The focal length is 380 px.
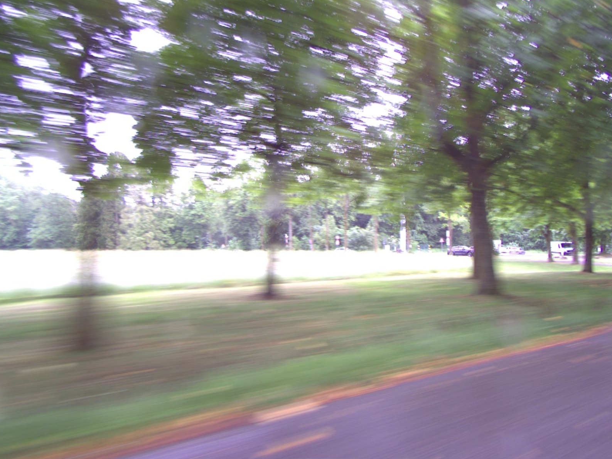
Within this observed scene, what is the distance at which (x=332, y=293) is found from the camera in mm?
11192

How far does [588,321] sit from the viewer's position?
695cm

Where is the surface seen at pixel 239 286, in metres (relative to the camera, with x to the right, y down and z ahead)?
(-2.42, 2.01, 13.98)

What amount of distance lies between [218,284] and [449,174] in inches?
387

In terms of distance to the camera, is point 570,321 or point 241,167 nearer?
point 570,321

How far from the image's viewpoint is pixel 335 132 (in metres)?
6.06

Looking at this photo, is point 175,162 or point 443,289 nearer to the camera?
point 443,289

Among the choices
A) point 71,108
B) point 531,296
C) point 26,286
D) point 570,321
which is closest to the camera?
point 71,108

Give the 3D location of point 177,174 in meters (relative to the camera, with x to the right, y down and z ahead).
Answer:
(-4.69, -1.95, 14.16)

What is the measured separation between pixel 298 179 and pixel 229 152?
3095 mm

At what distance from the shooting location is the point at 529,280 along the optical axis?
48.4 ft

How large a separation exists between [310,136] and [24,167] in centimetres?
994

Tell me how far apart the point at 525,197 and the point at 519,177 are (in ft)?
7.00

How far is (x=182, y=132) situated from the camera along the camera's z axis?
11.2 meters

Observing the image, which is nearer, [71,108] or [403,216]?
[71,108]

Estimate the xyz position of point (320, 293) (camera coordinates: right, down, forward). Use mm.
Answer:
(448, 1852, 11410)

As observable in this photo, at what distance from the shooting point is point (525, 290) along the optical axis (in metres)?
10.7

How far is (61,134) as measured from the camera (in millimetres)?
9787

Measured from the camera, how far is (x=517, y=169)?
18.9m

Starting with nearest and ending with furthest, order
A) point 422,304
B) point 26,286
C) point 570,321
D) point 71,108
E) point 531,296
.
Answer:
1. point 71,108
2. point 570,321
3. point 422,304
4. point 531,296
5. point 26,286

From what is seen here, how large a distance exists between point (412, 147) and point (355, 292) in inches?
289

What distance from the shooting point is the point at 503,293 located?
9.97m

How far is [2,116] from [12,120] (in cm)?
100
